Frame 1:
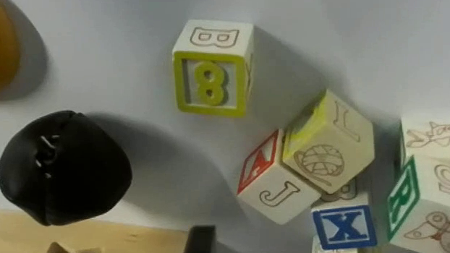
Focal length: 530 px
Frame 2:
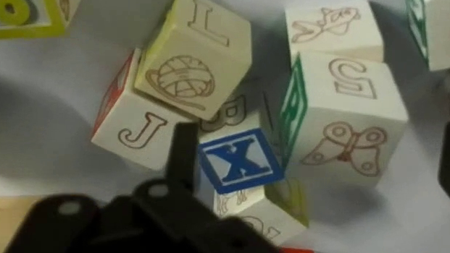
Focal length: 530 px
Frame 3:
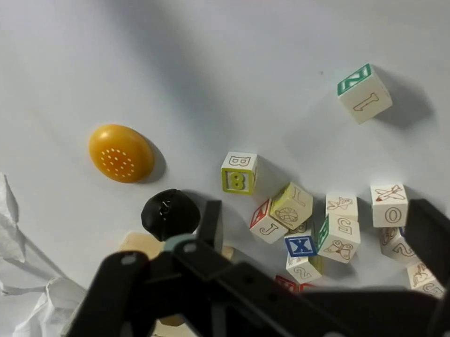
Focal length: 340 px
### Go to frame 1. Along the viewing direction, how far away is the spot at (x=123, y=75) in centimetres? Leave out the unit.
27.1

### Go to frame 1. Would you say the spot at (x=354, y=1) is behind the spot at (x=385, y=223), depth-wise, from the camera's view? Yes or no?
No

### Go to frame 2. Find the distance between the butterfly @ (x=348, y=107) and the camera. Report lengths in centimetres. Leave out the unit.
15.1

